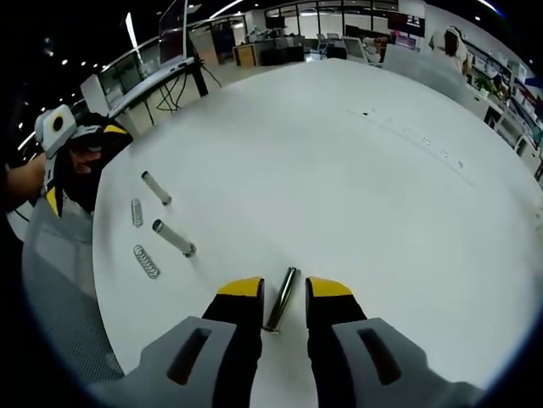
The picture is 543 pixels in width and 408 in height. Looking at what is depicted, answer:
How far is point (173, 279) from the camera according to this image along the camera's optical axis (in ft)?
0.508

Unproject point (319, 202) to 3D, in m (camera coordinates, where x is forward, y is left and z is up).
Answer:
(0.191, -0.043, -0.002)

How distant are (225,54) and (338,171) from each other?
249.58 inches

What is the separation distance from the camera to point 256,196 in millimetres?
207

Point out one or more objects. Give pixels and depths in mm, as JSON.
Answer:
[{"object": "fallen pin", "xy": [279, 310], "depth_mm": 123}]

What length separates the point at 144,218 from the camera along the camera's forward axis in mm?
210

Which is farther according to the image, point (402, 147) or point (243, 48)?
point (243, 48)

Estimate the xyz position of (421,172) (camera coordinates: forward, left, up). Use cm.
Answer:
(19.7, -20.2, 3.9)

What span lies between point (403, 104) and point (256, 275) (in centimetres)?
50.6

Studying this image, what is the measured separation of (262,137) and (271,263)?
0.203m

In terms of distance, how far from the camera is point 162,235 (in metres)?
0.131

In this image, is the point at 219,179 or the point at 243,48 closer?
the point at 219,179

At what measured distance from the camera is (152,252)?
177mm

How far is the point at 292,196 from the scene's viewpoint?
20.0 cm

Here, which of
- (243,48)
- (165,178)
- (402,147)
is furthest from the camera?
(243,48)

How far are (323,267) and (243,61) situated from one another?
17.821ft

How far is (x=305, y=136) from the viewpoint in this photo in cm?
26.9

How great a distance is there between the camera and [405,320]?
0.103 m
